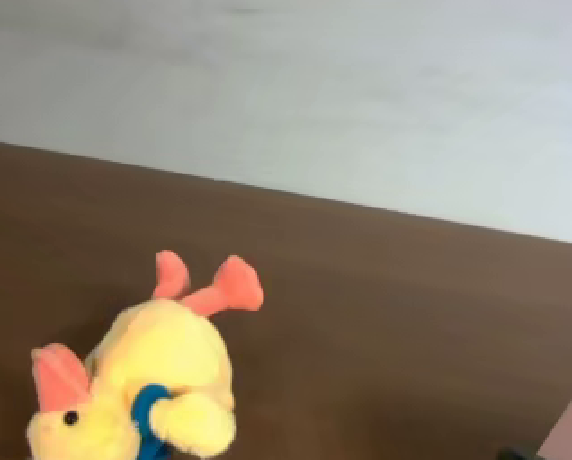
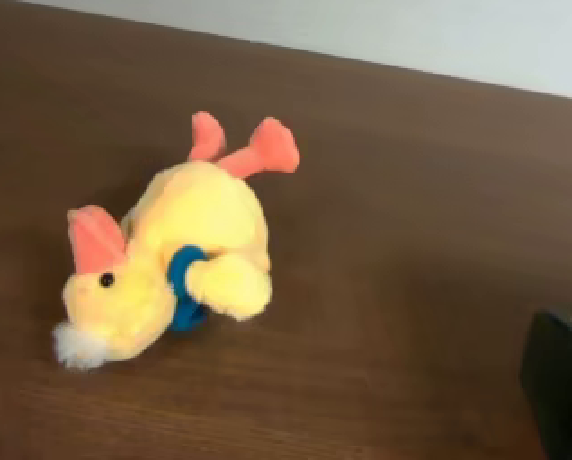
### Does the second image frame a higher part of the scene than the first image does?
No.

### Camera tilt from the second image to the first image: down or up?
Up.

